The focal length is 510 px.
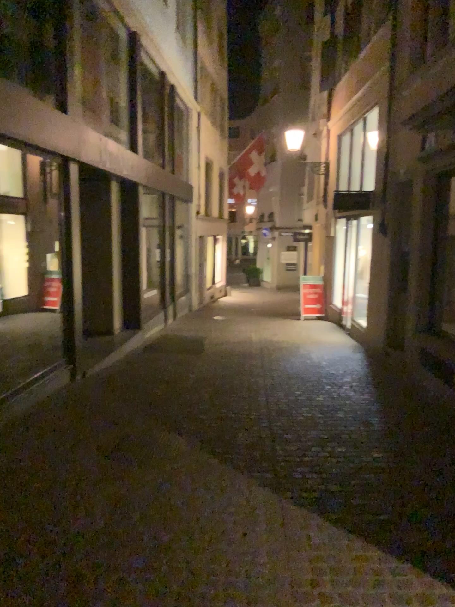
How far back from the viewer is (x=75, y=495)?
327 cm

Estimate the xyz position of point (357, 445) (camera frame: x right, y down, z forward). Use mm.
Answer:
(1091, 1237, 4215)

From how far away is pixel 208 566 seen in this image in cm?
257

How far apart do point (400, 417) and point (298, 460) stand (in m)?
1.43

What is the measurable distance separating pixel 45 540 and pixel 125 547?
45 cm

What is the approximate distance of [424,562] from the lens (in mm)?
2641

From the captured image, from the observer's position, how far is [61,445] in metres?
4.07

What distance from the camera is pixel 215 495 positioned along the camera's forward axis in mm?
3346

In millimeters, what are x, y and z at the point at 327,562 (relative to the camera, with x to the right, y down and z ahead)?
(522, 1376, 2633)

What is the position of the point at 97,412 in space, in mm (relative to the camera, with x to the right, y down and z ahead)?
(-1242, 1110, 4867)

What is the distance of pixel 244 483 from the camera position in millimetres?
3541

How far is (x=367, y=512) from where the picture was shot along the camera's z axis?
315 cm

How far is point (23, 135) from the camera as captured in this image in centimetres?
463

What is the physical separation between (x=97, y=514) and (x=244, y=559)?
0.96m

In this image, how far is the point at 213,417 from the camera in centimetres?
496
